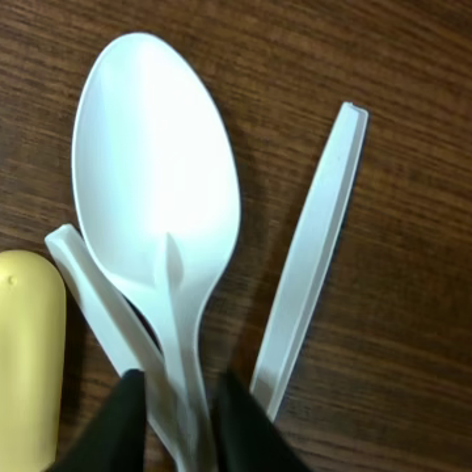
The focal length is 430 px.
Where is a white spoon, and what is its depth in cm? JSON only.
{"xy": [156, 192], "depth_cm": 10.0}
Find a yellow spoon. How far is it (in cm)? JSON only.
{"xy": [15, 300], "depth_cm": 9.4}
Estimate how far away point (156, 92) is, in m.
0.10
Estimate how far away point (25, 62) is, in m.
0.10
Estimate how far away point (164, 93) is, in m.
0.10
